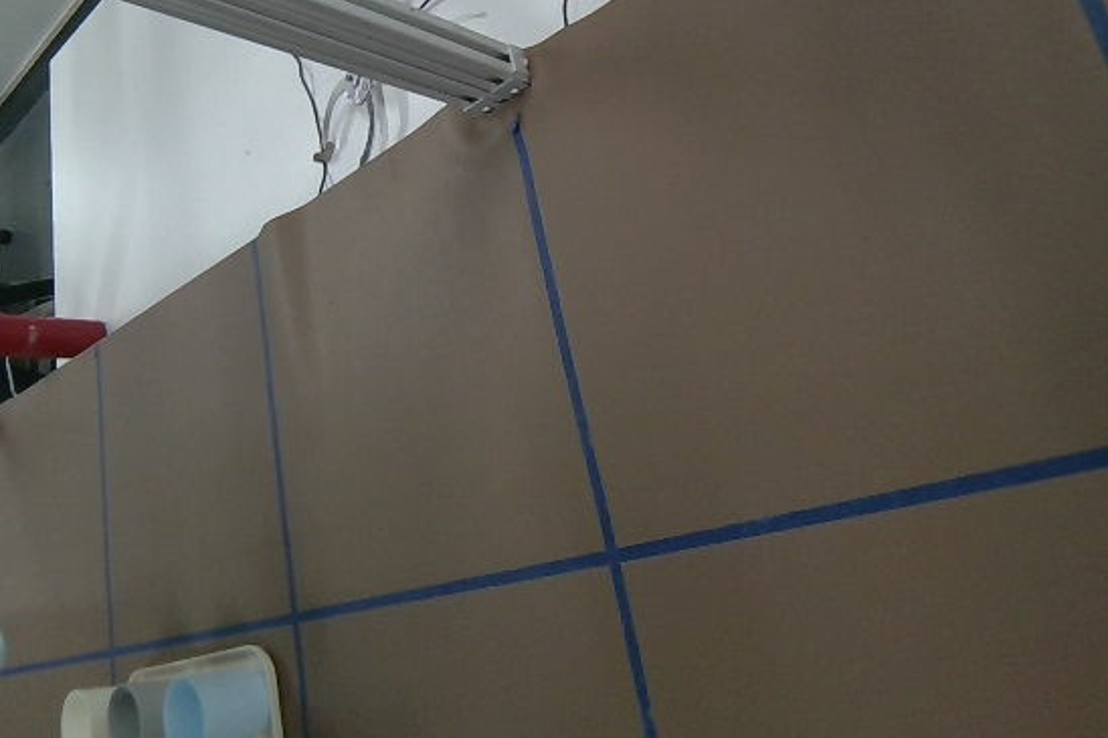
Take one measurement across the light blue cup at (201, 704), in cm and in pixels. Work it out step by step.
Actual size ≈ 9.8 cm
Edge pixels: (164, 704), (269, 704)
Apparent size = 269 − 164 = 105 px
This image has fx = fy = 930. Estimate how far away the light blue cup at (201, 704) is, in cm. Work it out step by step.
Distance from the camera = focal length × actual size ÷ apparent size = 930 × 9.8 ÷ 105 = 86.8 cm
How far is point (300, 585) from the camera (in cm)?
90.3
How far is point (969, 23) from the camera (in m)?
0.536
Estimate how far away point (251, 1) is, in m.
0.591
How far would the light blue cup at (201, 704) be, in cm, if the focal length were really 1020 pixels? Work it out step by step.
Distance from the camera = focal length × actual size ÷ apparent size = 1020 × 9.8 ÷ 105 = 95.2 cm
